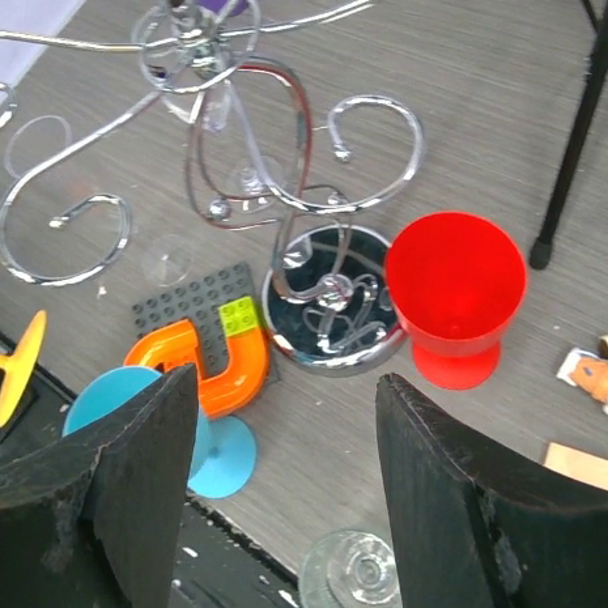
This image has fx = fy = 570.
the orange U-shaped toy at (165,349) lateral position vs fingertips = 11.8cm left.
